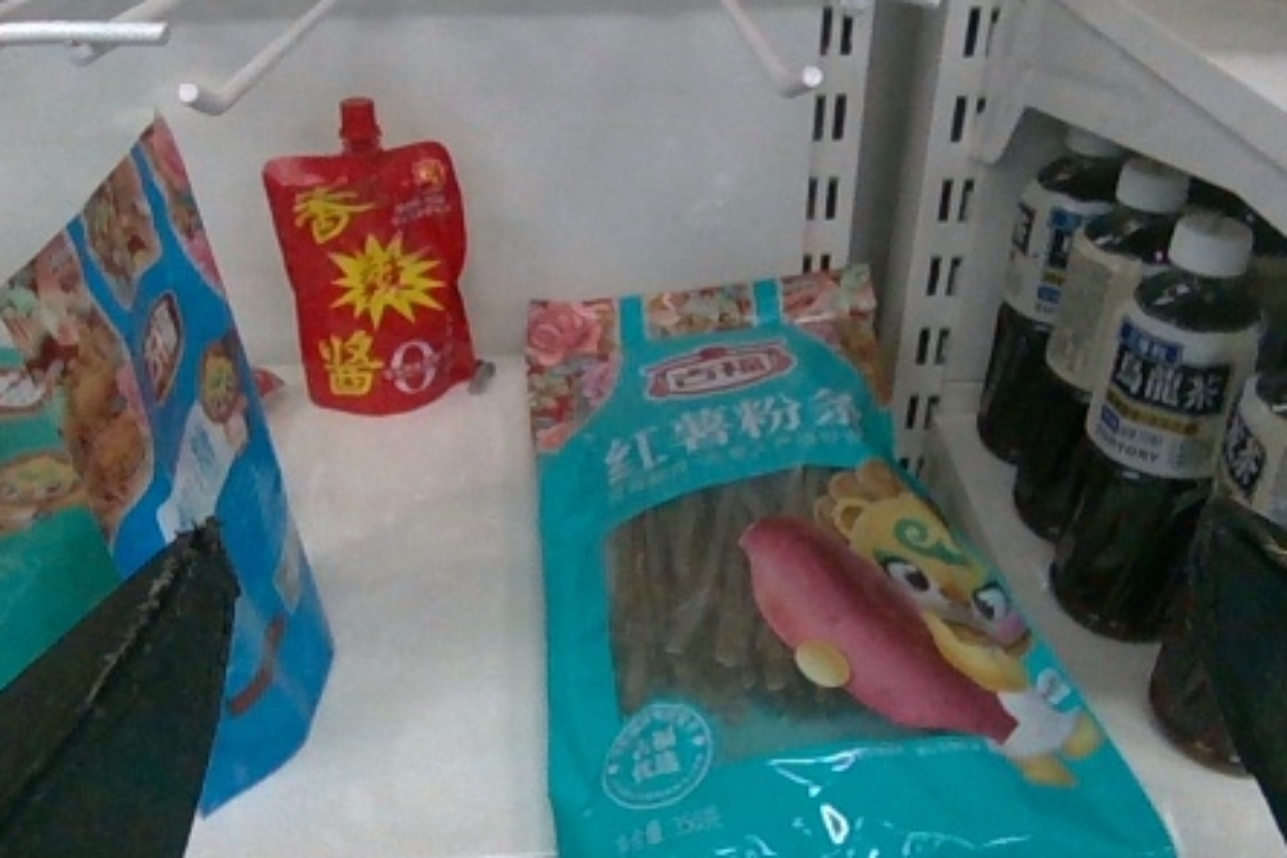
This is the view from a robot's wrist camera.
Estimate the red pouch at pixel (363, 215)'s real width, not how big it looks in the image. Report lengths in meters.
0.094 m

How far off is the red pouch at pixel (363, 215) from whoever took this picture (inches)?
The red pouch at pixel (363, 215) sits about 23.7 in away.

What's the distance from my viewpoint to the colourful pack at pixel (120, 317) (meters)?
Somewhere near 0.362 m.

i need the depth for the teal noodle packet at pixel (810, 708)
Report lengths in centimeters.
It's roughly 41.1 cm from the lens.

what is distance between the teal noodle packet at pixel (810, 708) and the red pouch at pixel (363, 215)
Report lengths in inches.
Straight line: 13.1 in.

